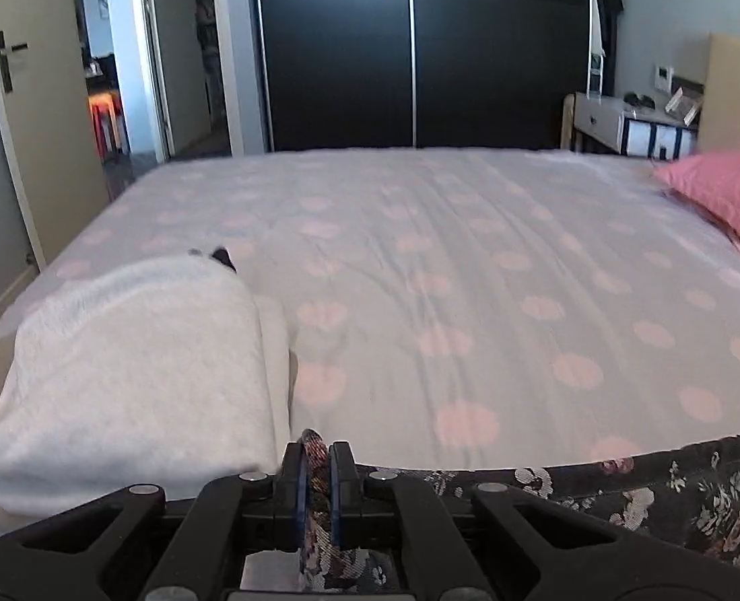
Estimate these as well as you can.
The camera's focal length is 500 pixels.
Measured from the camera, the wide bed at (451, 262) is 0.83 m away.
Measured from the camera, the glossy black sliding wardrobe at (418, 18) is 2.10 m away.
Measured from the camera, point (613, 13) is 2.07 m away.
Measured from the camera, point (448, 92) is 2.28 m away.
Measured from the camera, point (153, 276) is 0.50 m away.
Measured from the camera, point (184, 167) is 1.41 m away.
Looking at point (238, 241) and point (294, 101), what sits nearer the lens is point (238, 241).
